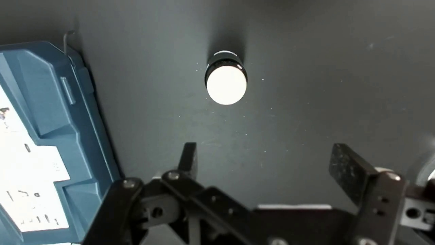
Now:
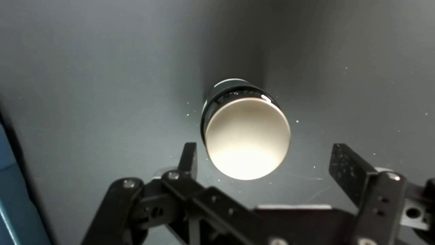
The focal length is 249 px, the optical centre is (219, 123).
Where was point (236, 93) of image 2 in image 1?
[224, 62]
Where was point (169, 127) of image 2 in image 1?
[185, 77]
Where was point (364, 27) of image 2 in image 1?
[307, 24]
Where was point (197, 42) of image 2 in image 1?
[205, 26]
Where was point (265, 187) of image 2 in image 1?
[241, 118]
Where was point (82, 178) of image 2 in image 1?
[130, 104]
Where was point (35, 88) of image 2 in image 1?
[106, 47]
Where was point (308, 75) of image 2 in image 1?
[271, 51]
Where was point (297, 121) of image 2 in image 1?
[262, 79]
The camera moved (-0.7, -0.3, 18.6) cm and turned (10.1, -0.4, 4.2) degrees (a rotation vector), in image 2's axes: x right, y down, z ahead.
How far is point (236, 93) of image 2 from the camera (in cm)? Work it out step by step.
In image 1: (224, 62)
Lens distortion: small
Without the rotation = (224, 62) rotated by (-10.1, 0.4, -4.2) degrees = (223, 107)
Disparity in y = 107 - 93 = 14 px
Pixels from centre = 107 - 123 = -16 px
Depth = (focal length * move down - pixels from centre * move ahead) / disparity = (249 * (-0.3) - (-16) * 18.6) / 14 = (-74.7 - (-297.6)) / 14 = 222.9 / 14 = 15.9 cm
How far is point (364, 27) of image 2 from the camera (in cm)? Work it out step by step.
In image 1: (307, 24)
Lens distortion: small
Without the rotation = (307, 24) rotated by (-10.1, 0.4, -4.2) degrees = (299, 66)
Disparity in x = 299 - 364 = -65 px
Pixels from centre = 299 - 219 = 80 px
Depth = (focal length * move right - pixels from centre * move ahead) / disparity = (249 * (-0.7) - 80 * 18.6) / (-65) = (-174.3 - 1488) / (-65) = -1662.3 / (-65) = 25.6 cm
